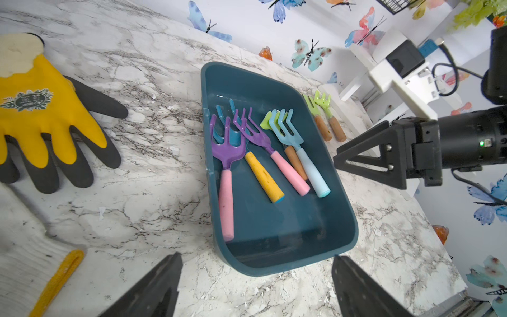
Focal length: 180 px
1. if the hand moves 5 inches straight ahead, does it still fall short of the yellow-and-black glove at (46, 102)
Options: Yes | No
Yes
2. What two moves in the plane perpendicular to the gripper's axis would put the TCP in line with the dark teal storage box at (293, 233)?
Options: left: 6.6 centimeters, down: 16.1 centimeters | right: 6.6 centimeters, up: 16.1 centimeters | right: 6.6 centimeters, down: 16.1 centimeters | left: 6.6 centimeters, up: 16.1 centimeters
right: 6.6 centimeters, down: 16.1 centimeters
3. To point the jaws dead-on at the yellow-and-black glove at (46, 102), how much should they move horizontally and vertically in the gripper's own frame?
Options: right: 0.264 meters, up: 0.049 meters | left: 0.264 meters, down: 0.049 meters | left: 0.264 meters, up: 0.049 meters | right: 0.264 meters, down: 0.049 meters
left: 0.264 meters, up: 0.049 meters
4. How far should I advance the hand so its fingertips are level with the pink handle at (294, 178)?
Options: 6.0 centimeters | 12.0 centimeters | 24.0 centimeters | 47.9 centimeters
24.0 centimeters
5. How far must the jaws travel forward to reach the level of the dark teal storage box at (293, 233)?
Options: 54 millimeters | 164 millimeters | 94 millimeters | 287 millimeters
164 millimeters
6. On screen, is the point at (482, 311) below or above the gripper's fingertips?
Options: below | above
below
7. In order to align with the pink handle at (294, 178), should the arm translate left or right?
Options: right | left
right
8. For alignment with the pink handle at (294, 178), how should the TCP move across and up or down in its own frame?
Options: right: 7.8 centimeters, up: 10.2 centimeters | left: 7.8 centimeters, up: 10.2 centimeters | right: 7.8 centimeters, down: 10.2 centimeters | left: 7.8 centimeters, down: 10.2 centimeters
right: 7.8 centimeters, down: 10.2 centimeters
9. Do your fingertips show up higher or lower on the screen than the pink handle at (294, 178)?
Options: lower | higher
lower
